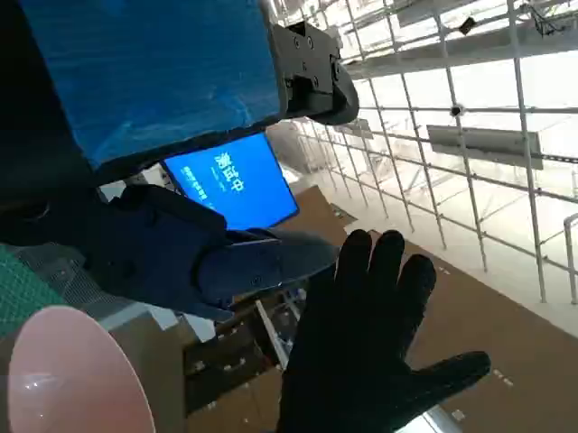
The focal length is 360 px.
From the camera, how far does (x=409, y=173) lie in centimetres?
411.6

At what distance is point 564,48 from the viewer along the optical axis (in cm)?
201.8

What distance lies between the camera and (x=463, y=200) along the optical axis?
3.517 meters

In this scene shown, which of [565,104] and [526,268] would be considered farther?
[526,268]

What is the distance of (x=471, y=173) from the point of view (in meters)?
3.268

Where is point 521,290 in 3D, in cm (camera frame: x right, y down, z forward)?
(197.1, 60.1, 295.9)

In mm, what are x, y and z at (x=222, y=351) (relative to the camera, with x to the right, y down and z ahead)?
(-556, 1130, 3008)

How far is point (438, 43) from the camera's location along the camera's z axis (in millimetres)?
2871

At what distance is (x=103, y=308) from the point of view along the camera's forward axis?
4.317 ft

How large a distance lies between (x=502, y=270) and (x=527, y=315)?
2.104 ft

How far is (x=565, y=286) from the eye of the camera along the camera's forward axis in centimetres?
278.7

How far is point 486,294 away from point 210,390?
2.316m

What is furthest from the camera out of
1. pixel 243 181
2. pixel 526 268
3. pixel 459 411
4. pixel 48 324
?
pixel 526 268

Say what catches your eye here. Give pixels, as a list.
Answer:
- glove (370, 334)

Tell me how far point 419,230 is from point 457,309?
1448 mm

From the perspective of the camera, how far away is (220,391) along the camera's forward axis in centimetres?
271.6

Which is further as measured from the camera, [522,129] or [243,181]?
[522,129]

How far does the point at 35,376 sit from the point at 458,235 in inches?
156.54
